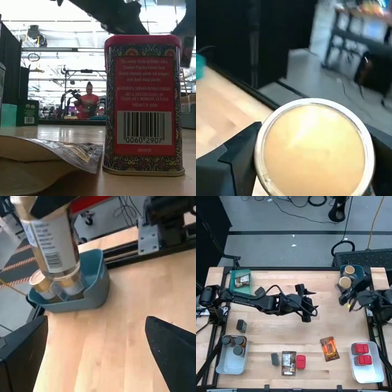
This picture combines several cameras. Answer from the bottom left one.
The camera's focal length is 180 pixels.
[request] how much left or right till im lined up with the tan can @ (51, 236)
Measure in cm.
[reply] 4.2 centimeters to the left
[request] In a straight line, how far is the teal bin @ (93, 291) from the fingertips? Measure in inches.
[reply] 10.6 inches
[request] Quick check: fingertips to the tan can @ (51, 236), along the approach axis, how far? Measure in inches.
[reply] 4.0 inches
